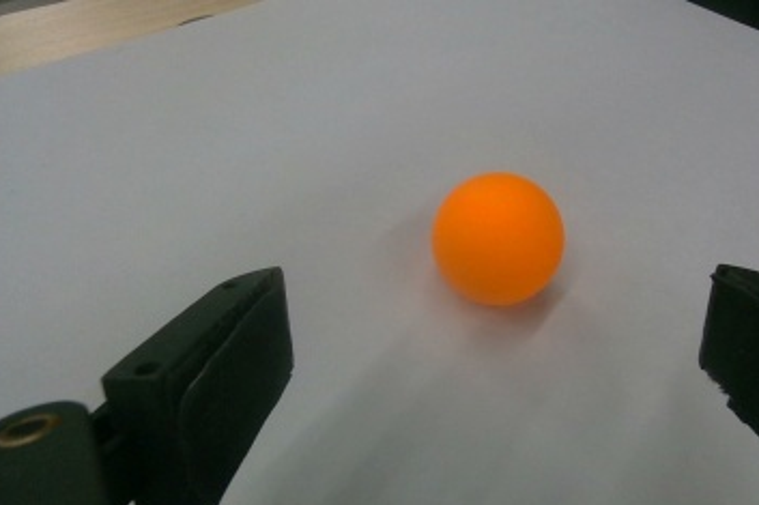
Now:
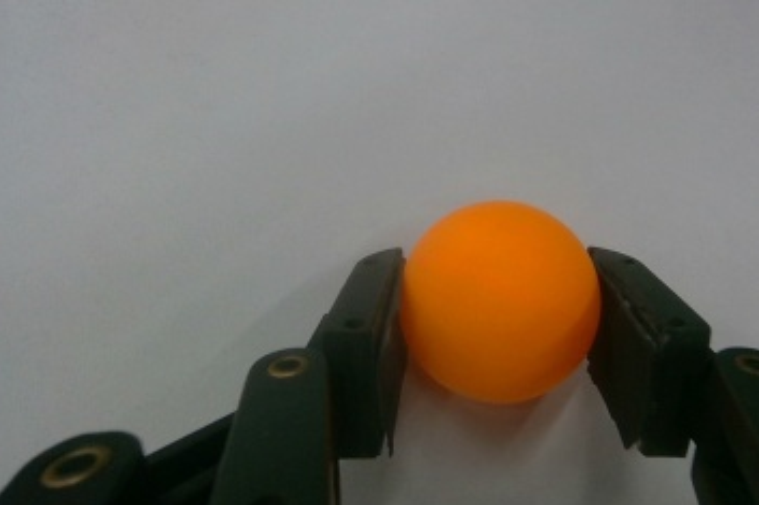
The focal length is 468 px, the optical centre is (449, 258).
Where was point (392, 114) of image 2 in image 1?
[419, 136]
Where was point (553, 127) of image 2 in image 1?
[541, 147]
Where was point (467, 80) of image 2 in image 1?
[476, 112]
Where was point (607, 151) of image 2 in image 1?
[582, 164]
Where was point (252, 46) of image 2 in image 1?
[314, 87]
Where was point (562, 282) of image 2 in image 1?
[532, 227]
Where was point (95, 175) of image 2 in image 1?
[208, 174]
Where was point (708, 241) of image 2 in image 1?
[658, 228]
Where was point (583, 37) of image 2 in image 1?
[568, 81]
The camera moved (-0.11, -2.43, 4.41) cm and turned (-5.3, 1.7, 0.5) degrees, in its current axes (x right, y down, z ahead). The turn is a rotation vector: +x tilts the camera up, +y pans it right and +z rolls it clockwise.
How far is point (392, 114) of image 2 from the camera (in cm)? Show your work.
In image 1: (419, 136)
Lens distortion: small
With the camera's turn undone = (419, 136) rotated by (5.3, -1.7, -0.5) degrees = (403, 88)
Disparity in y = 88 - 114 = -26 px
Pixels from centre = 88 - 258 = -170 px
Depth = (focal length * move down - pixels from centre * move ahead) / disparity = (468 * (-2.43) - (-170) * 4.41) / (-26) = (-1137.24 - (-749.7)) / (-26) = -387.54 / (-26) = 14.9 cm
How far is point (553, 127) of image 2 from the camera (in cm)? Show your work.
In image 1: (541, 147)
Lens distortion: small
With the camera's turn undone = (541, 147) rotated by (5.3, -1.7, -0.5) degrees = (528, 100)
Disparity in y = 100 - 127 = -27 px
Pixels from centre = 100 - 258 = -158 px
Depth = (focal length * move down - pixels from centre * move ahead) / disparity = (468 * (-2.43) - (-158) * 4.41) / (-27) = (-1137.24 - (-696.78)) / (-27) = -440.46 / (-27) = 16.3 cm
